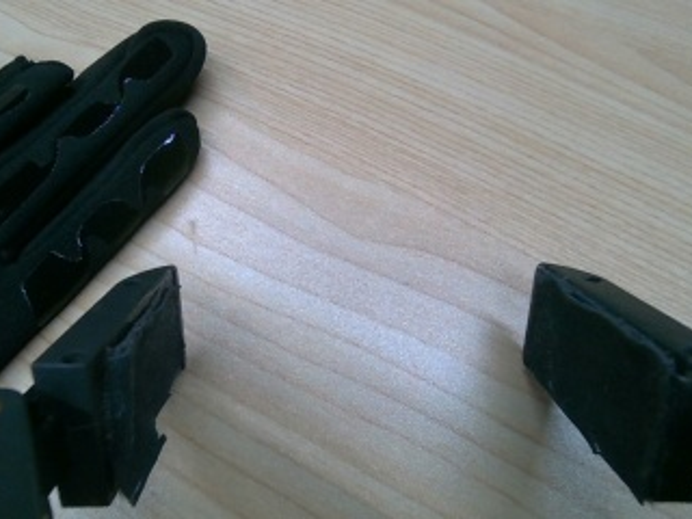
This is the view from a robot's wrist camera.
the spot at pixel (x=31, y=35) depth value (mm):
152
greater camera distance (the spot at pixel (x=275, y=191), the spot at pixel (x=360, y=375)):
spot at pixel (x=275, y=191)
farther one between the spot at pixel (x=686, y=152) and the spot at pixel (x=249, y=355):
spot at pixel (x=686, y=152)
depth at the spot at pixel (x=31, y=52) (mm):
148
